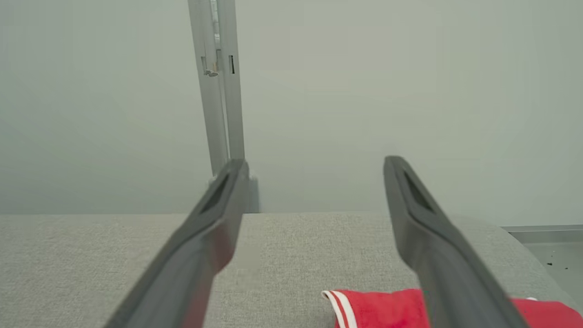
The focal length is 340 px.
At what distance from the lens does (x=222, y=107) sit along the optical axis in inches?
26.93

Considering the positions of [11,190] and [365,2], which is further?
[11,190]

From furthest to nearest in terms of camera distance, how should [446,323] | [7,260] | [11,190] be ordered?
[11,190], [7,260], [446,323]

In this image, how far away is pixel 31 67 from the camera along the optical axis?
0.623 meters

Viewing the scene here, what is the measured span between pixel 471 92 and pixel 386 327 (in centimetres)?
58.0

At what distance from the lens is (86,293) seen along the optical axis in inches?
13.29

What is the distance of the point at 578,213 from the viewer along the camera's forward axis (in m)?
0.857

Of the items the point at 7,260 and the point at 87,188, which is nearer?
the point at 7,260

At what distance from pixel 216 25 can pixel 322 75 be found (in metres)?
0.218

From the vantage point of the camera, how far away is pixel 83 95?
2.153ft

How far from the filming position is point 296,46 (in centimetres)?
62.5

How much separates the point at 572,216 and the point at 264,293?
0.924 m

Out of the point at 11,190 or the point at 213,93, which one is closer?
the point at 213,93

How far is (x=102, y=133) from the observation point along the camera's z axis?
69.9 cm

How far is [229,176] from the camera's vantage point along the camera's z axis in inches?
3.96

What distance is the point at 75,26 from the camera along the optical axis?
59.0 cm

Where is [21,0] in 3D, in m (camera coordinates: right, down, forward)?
(-0.464, -0.280, 0.563)

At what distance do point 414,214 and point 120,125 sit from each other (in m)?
0.720

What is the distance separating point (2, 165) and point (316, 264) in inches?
29.04

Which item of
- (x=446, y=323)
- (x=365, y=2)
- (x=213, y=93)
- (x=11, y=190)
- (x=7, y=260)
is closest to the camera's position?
(x=446, y=323)

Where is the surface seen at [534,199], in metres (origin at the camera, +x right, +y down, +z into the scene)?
(0.610, 0.090, 0.828)

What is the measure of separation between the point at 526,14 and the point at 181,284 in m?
0.772

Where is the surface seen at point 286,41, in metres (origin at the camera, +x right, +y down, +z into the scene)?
(-0.009, -0.230, 0.621)
